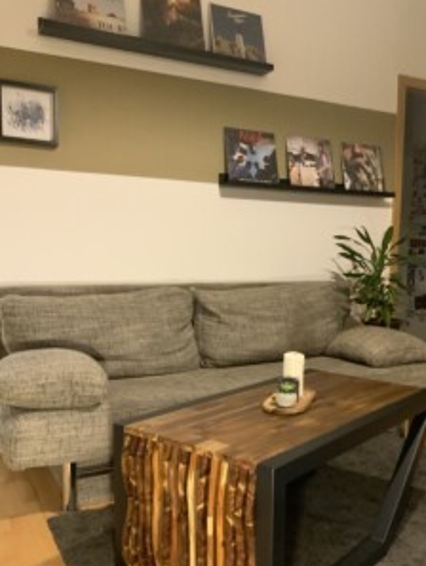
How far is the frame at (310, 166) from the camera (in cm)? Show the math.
Opposite edges: (310, 138), (310, 188)
True size: about 29.0 cm
Size in the image = 188 - 138 = 50 px
Focal length: about 560 px
Distance = focal length * true size / size in the image = 560 * 29.0 / 50 = 324.8 cm
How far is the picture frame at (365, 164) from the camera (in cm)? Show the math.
Opposite edges: (363, 144), (363, 192)
True size: about 29.6 cm
Size in the image = 192 - 144 = 48 px
Distance = focal length * true size / size in the image = 560 * 29.6 / 48 = 345.3 cm
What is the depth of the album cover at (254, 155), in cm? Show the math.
Opposite edges: (251, 129), (251, 183)
True size: about 29.4 cm
Size in the image = 183 - 129 = 54 px
Distance = focal length * true size / size in the image = 560 * 29.4 / 54 = 304.9 cm
